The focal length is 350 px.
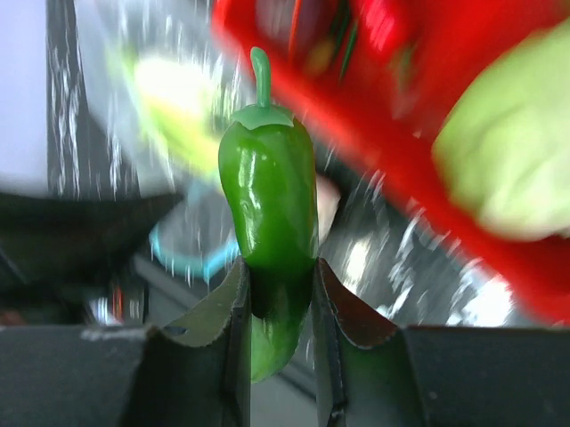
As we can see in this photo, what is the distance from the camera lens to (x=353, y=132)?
197 mm

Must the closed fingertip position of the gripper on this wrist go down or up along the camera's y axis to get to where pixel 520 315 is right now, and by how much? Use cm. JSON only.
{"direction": "down", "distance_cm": 4.6}

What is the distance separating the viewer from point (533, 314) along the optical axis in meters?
0.225

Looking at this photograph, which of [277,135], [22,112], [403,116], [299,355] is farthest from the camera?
[22,112]

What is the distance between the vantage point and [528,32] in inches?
7.97

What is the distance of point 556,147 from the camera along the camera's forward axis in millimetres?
132

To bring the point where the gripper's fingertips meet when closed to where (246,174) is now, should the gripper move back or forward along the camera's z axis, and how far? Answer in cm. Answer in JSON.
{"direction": "back", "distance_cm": 3.9}

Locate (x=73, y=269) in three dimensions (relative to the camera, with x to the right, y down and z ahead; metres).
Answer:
(-0.103, 0.025, 0.166)

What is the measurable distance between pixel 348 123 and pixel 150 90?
279 millimetres

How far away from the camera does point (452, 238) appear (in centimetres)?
17.3

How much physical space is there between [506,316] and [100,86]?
1.837 ft

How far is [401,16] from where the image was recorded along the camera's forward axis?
22.0 centimetres

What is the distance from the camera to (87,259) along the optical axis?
171 mm

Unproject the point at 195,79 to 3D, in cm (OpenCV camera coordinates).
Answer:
(-9.8, -14.5, 36.5)

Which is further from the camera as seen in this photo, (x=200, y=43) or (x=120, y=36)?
(x=120, y=36)

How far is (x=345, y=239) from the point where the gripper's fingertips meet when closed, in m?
0.158

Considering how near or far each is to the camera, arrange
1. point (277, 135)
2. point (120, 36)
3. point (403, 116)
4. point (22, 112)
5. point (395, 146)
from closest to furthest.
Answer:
point (277, 135)
point (395, 146)
point (403, 116)
point (120, 36)
point (22, 112)

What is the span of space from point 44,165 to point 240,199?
707 millimetres

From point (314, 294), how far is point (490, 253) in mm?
100

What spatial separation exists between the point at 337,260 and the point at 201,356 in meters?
0.263

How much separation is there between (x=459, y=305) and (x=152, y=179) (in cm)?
37.9

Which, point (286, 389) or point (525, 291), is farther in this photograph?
point (286, 389)

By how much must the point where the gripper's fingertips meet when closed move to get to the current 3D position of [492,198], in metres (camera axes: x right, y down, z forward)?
(0.096, -0.028, 0.011)

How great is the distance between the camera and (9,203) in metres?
0.147

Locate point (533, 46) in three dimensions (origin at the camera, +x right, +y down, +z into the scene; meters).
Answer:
(0.105, -0.073, 0.148)

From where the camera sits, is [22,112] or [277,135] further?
[22,112]

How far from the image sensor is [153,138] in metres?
0.441
